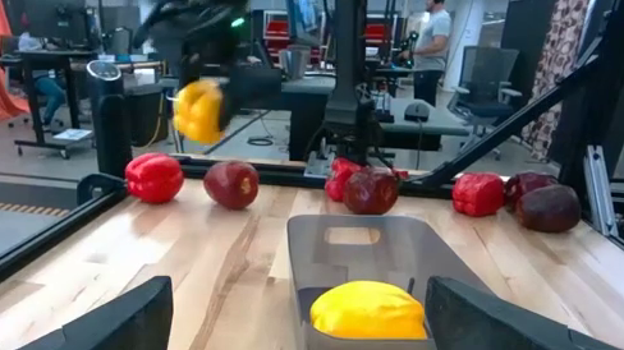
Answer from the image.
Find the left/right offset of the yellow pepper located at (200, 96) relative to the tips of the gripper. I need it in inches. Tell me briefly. Something like 3.5 inches left.
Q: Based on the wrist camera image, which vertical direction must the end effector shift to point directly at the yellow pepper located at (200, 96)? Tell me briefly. Up, in the image.
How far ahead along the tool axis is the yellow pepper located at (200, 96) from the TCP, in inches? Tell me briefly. Around 16.7 inches forward.
